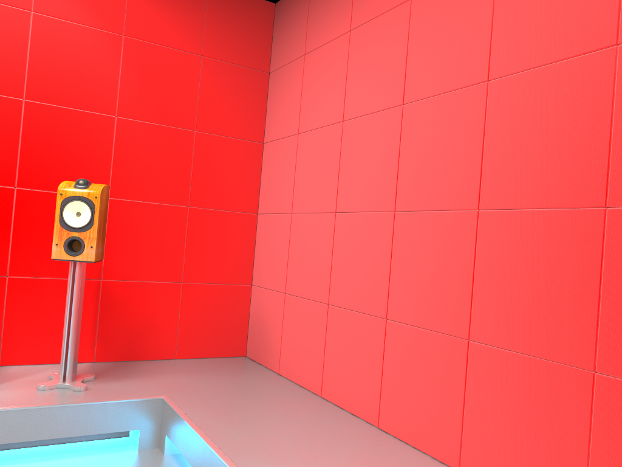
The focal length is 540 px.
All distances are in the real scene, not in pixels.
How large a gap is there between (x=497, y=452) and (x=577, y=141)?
1.10 meters

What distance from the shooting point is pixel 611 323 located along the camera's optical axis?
62.8 inches

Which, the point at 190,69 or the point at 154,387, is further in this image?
the point at 190,69

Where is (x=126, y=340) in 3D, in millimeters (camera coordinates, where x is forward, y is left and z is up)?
(3352, 1147, -663)

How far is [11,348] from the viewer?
303 centimetres

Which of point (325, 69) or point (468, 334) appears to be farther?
point (325, 69)

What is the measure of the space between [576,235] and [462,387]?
73 centimetres

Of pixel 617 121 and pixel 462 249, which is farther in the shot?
pixel 462 249

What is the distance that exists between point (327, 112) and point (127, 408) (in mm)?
1886

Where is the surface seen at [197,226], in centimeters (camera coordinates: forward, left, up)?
(357, 75, 5)

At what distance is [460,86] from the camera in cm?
220

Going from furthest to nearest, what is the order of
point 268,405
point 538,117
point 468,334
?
1. point 268,405
2. point 468,334
3. point 538,117

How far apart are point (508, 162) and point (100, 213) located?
196 cm

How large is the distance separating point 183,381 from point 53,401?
2.30 ft

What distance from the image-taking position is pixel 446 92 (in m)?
2.28

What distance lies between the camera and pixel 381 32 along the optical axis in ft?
8.86

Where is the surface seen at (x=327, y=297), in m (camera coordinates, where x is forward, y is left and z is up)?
(2.93, -0.09, -0.35)

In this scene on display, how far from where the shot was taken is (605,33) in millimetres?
1685

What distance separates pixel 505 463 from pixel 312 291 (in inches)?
57.0

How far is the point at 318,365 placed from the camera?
9.69ft

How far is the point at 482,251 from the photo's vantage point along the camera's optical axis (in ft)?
6.68

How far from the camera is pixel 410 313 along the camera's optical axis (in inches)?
92.5

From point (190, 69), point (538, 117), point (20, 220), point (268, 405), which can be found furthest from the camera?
point (190, 69)
